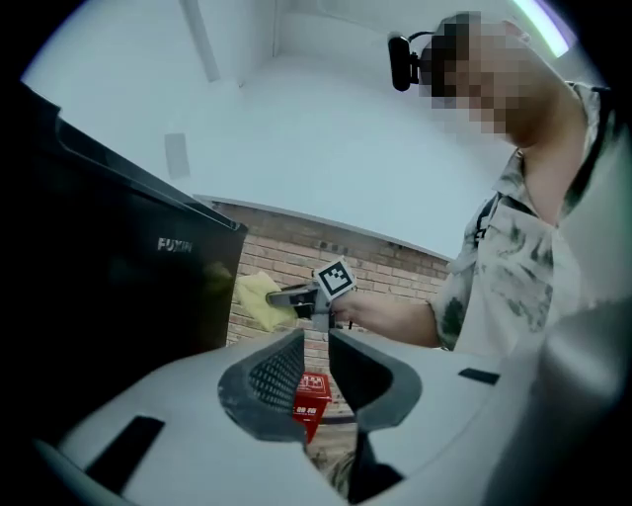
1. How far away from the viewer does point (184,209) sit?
Around 14.1 centimeters.
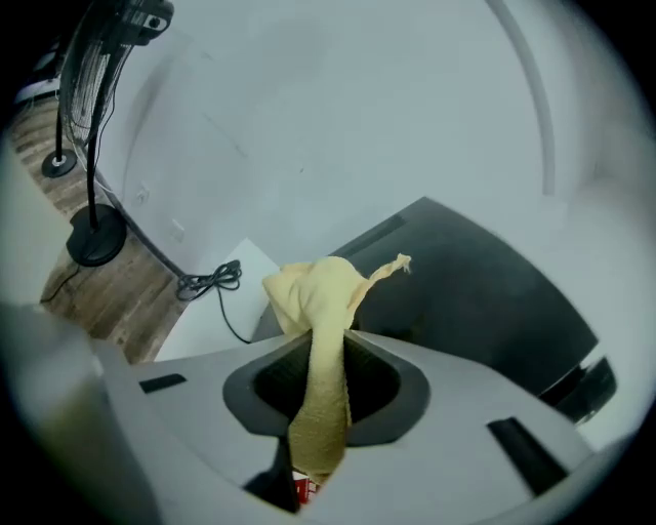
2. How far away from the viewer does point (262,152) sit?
Around 42.0 centimeters.
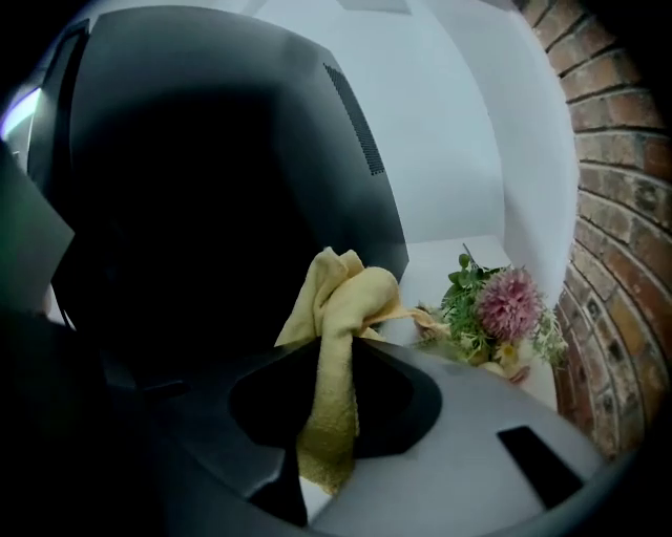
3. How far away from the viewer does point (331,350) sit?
Around 9.4 centimeters.
